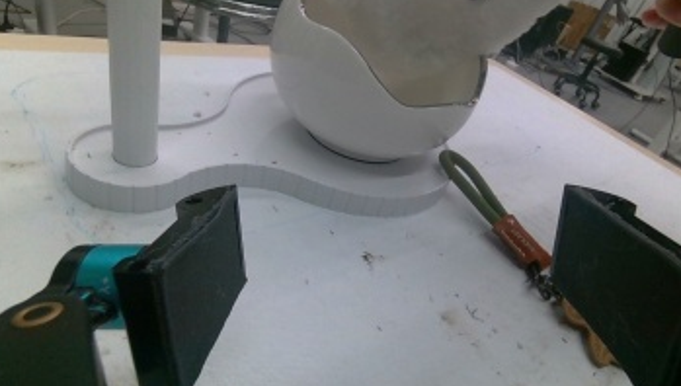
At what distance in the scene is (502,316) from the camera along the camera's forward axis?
219 mm

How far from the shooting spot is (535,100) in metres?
0.578

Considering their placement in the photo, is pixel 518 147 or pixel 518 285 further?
pixel 518 147

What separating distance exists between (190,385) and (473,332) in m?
0.162

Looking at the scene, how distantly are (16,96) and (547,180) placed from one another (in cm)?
39.5

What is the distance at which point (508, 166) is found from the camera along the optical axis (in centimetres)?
37.5

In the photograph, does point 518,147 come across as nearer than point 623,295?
No

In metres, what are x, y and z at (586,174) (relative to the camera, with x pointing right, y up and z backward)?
(0.247, 0.019, -0.414)

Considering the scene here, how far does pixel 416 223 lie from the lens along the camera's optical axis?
0.265 meters

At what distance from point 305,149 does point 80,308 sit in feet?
0.701

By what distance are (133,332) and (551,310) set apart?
0.750ft

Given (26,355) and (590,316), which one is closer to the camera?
(26,355)

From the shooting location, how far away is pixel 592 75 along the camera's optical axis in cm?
377.0

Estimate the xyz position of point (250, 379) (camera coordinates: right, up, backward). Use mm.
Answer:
(-33, -69, -157)

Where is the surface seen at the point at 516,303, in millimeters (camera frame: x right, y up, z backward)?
(98, -62, -230)

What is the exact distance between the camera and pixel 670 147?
8.240ft

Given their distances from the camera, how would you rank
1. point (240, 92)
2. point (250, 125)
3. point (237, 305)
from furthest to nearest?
point (240, 92) > point (250, 125) > point (237, 305)

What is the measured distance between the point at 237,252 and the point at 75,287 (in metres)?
0.034

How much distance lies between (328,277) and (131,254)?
0.138 metres

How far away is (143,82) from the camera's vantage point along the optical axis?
0.194m

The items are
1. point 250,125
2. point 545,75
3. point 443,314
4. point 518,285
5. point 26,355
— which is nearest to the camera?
point 26,355

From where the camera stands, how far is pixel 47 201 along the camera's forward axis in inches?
7.78

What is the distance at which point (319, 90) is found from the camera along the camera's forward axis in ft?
0.766
